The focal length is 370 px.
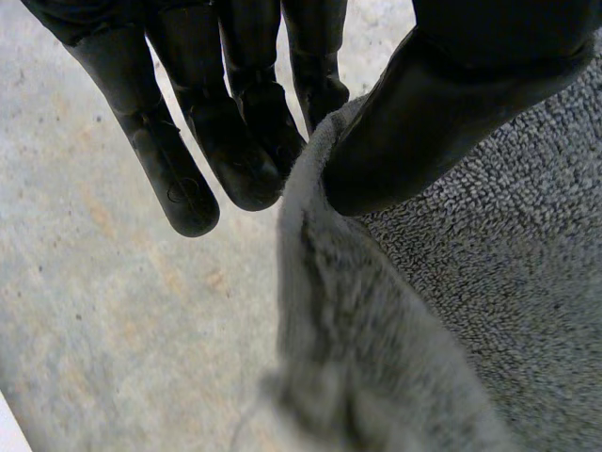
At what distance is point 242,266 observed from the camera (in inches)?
23.67

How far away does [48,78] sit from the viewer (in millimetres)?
623

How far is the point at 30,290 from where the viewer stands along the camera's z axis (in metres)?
0.538

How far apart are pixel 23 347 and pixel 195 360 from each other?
0.786ft

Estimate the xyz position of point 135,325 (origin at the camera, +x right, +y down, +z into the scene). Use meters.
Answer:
(-0.249, 0.145, 0.552)

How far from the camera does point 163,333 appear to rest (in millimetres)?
556

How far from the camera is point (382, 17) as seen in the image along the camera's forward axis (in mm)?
777

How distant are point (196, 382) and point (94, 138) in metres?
0.427

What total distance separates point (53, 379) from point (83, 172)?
31.2 cm

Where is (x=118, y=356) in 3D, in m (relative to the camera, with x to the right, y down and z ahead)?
(-0.270, 0.187, 0.537)

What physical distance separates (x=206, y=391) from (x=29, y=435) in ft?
0.771

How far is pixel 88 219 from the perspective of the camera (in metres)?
0.576

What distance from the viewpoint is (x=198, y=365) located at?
1.816ft

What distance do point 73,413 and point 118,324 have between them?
0.426 feet

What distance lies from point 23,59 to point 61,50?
6.2cm

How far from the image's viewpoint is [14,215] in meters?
0.559

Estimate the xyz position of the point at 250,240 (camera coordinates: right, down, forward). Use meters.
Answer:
(-0.085, 0.019, 0.613)

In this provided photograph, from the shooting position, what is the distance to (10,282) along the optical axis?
1.761 ft

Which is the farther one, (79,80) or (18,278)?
(79,80)
